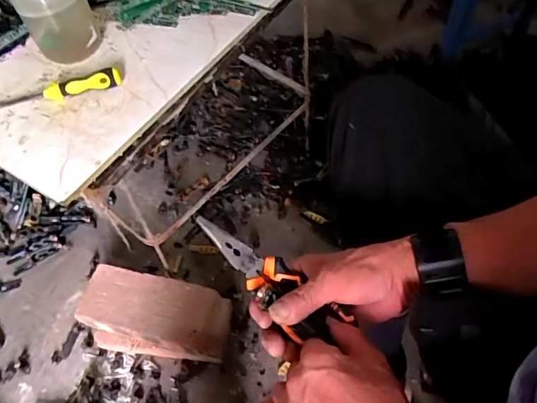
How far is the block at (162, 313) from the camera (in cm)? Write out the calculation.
Opposite edges: (79, 301), (228, 333)
Real size ≈ 26.4 cm
Apparent size = √((228 - 79)² + (333 - 301)²) = 152 px
Focal length ≈ 470 px
Depth = focal length · real size / apparent size = 470 · 26.4 / 152 = 81.6 cm
